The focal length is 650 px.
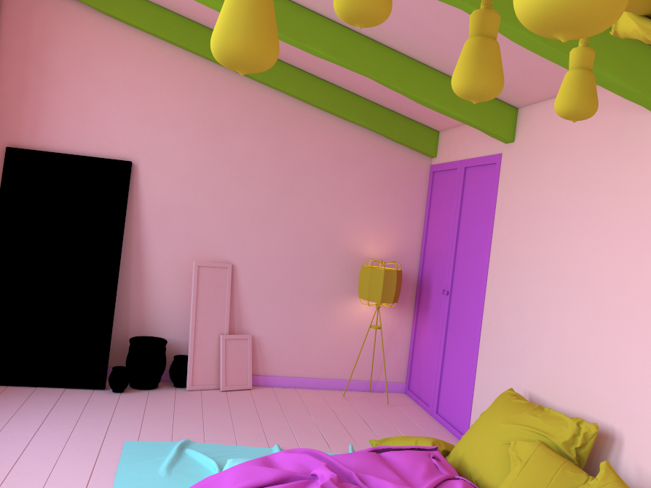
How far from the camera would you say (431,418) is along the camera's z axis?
6378 millimetres

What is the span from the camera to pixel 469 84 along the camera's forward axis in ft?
4.00

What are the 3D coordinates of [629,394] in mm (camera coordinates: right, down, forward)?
(1754, 868, 3689)

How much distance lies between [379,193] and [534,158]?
231cm

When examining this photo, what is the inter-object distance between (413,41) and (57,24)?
3.64 m

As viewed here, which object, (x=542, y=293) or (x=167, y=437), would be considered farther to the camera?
(x=167, y=437)

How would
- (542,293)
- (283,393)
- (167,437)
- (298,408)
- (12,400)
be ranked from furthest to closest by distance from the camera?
(283,393) → (298,408) → (12,400) → (167,437) → (542,293)

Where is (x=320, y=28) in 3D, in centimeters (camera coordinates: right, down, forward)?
(-4, -166, 496)

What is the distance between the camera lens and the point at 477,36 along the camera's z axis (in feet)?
4.04

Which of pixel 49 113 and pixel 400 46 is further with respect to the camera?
pixel 49 113

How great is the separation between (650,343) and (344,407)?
3475 millimetres

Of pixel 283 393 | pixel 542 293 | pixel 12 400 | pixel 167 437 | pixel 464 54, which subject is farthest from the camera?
pixel 283 393

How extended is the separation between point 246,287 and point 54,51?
2977mm

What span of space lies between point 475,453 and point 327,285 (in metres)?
3.16

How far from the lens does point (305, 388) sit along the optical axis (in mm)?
7000

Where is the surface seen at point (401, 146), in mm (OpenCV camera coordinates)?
(838, -1078, 7089)

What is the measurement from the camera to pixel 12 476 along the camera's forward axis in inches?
163

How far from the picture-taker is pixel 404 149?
23.3ft

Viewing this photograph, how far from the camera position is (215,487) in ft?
11.8

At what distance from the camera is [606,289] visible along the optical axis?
3978 millimetres

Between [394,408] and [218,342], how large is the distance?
6.32 feet

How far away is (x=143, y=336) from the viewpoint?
6551 mm

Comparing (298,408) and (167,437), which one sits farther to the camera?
(298,408)
